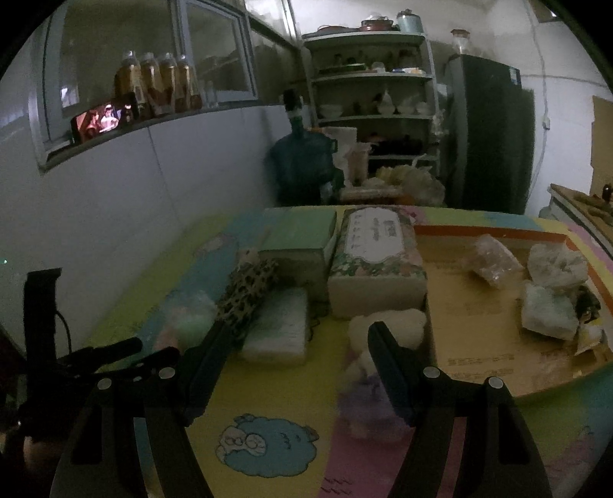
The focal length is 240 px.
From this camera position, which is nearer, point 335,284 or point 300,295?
point 335,284

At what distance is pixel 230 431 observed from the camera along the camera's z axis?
145 mm

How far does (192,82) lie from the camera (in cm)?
44.7

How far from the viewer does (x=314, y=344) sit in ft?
0.68

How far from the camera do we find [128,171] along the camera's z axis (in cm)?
34.0

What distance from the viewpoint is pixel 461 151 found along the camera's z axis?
139.3 centimetres

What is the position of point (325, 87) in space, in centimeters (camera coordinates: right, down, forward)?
(20.4, -150.3, 162.8)

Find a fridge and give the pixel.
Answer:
[494, 134]

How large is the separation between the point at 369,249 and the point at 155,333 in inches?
10.45

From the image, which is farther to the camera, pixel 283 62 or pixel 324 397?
pixel 283 62

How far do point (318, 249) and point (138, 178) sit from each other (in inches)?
15.95

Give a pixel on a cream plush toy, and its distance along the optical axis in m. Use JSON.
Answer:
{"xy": [406, 327], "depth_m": 0.156}

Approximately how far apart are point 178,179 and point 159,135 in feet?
0.40

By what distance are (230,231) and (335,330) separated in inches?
12.16

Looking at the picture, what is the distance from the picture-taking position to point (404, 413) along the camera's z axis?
0.06 m

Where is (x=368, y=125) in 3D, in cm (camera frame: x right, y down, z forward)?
(57.6, -117.6, 173.2)

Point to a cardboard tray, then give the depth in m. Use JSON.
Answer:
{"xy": [494, 337], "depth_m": 0.155}

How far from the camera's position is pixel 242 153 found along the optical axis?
749 mm

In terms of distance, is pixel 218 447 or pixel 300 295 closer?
pixel 218 447

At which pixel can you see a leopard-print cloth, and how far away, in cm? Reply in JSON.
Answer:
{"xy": [249, 287], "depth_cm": 18.8}

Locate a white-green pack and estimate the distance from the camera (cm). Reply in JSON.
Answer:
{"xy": [279, 329], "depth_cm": 19.2}

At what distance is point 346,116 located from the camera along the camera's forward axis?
1.64 meters
